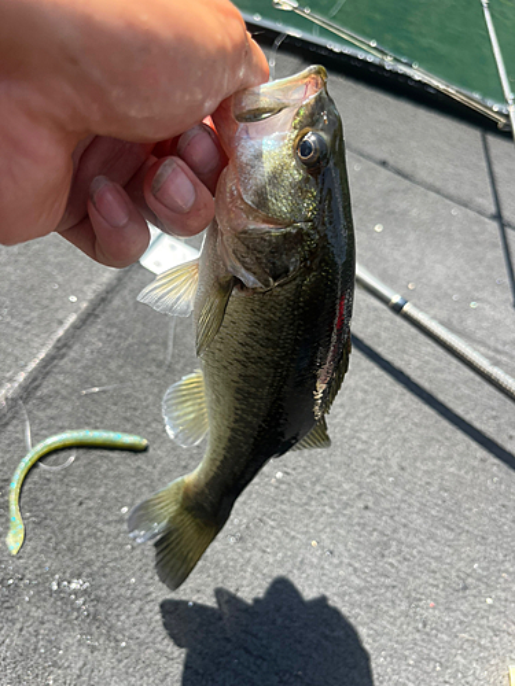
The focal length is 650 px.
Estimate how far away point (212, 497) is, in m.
0.38
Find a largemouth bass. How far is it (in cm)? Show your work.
Pixel: (257, 309)
Opposite edges: (179, 585), (315, 66)
Apparent size = √((315 − 179)² + (585 − 66)²) = 537 px
Physical size ≈ 26.0 cm
Distance = focal length × physical size / apparent size = 650 × 26.0 / 537 = 31.5 cm
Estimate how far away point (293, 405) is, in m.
0.33
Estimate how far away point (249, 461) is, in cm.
36.0
